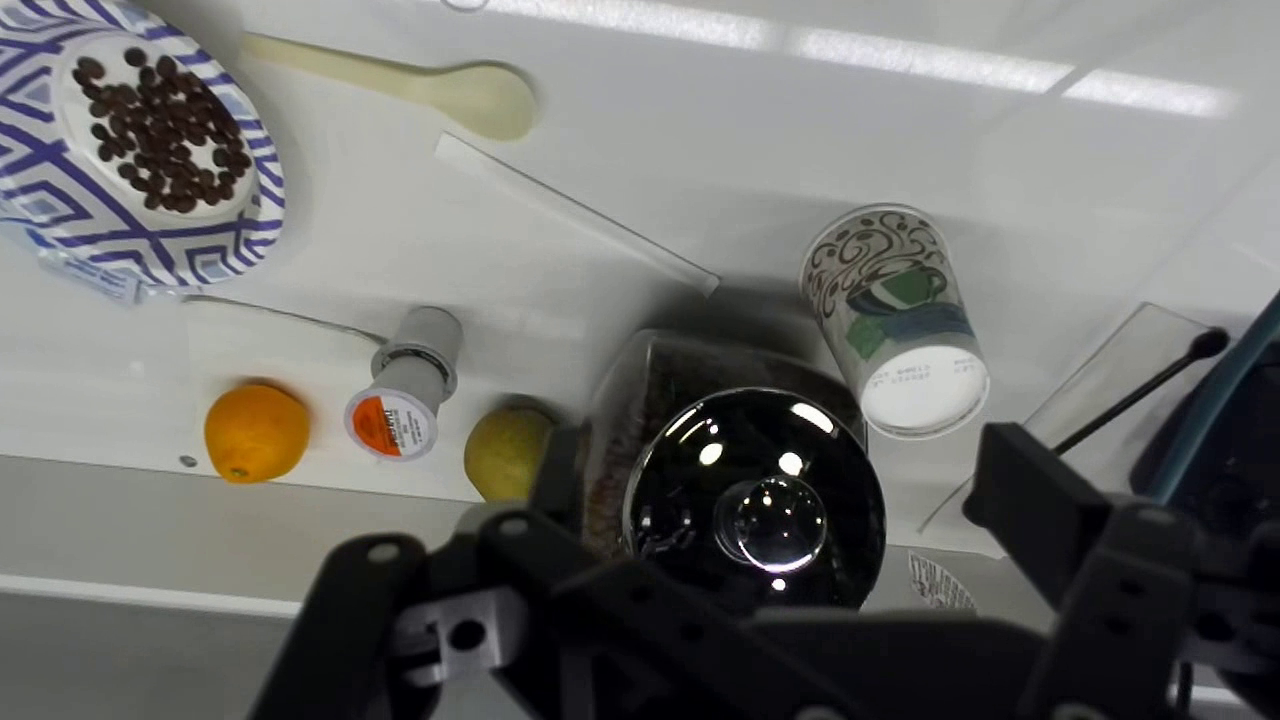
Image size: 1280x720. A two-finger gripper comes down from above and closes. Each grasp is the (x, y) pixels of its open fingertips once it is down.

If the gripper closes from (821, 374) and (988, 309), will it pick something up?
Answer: Yes

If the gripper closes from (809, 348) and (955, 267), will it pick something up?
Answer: No

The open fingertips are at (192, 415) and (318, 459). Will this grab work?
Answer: Yes

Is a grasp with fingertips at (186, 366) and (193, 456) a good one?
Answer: No

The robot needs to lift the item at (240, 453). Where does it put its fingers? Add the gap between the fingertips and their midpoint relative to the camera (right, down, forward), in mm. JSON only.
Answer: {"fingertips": [[195, 399], [322, 452]], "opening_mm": 84, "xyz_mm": [-254, 40, 485]}

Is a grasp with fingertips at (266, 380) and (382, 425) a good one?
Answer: No

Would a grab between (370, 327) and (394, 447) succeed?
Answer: Yes

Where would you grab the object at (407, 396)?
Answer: [[345, 369], [463, 415]]

